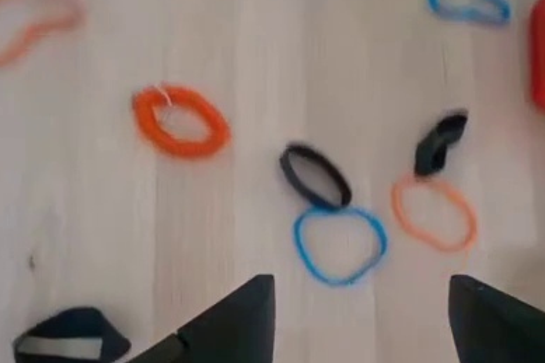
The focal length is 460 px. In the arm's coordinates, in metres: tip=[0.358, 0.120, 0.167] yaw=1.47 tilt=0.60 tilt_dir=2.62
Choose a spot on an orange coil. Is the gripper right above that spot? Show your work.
Orange coil: at (406, 182)
Where the gripper would land: (263, 298)
Offset right in the picture ≈ 0.101 m
Offset up in the picture ≈ 0.083 m
Picture right, in the arm's axes = (cos(yaw), sin(yaw)) = (cos(1.47), sin(1.47)) = (0.101, 0.995)
Picture up, in the arm's axes = (-sin(yaw), cos(yaw)) = (-0.995, 0.101)
Move = offset right × picture right + offset up × picture up = 0.101 × (0.101, 0.995) + 0.083 × (-0.995, 0.101) = (-0.072, 0.109) m
Target = tip + move = (0.358, 0.120) + (-0.072, 0.109) = (0.286, 0.229) m
Distance to move = √((-0.072)² + 0.109²) = 0.131 m
Lined up (within 0.02 m)? 0.131 ≥ 0.02, so no
